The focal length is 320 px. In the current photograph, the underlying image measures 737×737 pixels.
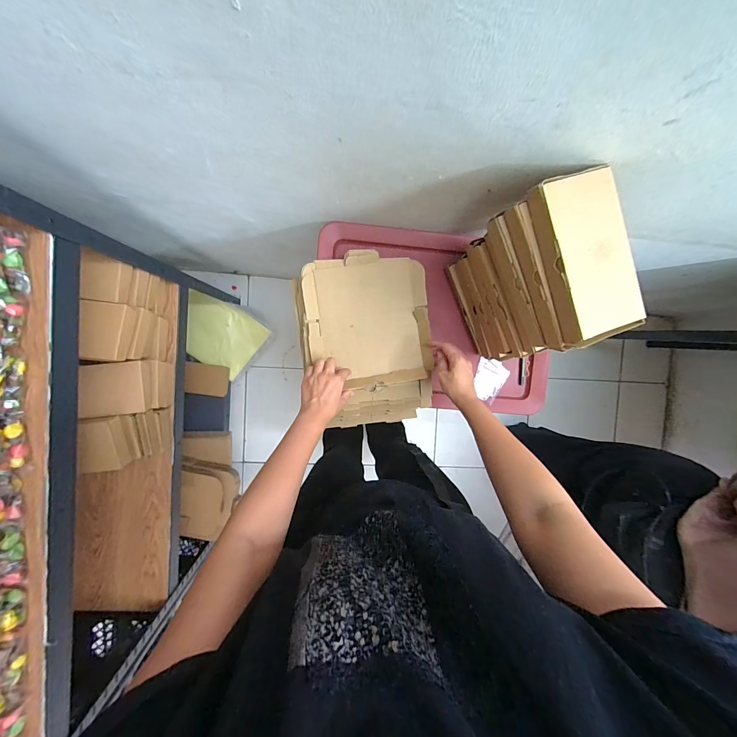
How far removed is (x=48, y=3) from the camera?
10.29 inches

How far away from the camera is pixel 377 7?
24.2 cm

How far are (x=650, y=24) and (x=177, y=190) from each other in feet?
2.207

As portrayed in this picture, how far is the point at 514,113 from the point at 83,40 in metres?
0.410

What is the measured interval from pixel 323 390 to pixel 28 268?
447mm

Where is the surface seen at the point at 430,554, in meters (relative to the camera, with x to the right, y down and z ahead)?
(0.055, 0.165, 0.286)

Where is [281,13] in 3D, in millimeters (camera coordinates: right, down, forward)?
(-68, -278, 253)

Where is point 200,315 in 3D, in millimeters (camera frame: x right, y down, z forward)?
(-583, -185, 1118)

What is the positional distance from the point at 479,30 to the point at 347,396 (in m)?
0.495

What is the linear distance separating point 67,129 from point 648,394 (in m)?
1.865

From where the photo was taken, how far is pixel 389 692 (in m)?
0.185

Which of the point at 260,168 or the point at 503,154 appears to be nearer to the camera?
the point at 503,154

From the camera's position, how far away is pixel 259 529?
0.357m

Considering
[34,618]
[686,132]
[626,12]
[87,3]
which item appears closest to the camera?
[626,12]

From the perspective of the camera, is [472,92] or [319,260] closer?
[472,92]

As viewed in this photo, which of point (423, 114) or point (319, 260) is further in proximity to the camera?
point (319, 260)

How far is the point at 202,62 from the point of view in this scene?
0.306 meters

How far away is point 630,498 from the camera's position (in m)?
0.631

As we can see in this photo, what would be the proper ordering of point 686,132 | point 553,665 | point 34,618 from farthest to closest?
point 34,618 > point 686,132 > point 553,665

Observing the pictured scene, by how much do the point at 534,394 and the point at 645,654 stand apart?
0.546 m

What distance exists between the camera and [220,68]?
0.314 m

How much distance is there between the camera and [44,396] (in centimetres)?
47.4

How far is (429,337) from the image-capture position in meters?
0.663
